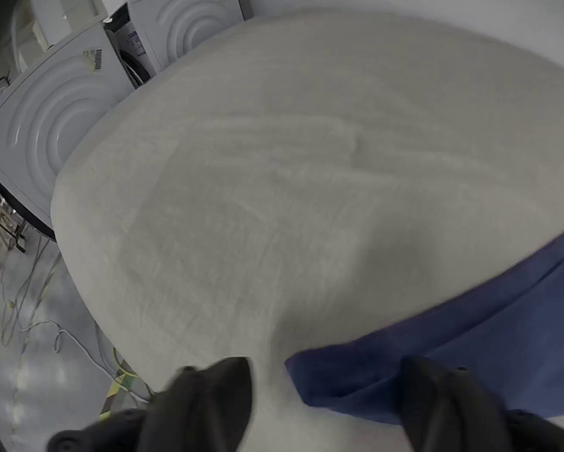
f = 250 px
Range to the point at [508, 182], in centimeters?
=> 15.0 cm
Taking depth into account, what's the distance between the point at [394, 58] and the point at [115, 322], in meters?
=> 0.508 m
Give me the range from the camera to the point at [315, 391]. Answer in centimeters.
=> 11.4 cm
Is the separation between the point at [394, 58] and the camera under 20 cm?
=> No
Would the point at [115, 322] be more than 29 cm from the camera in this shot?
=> No
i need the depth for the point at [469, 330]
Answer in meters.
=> 0.110 m
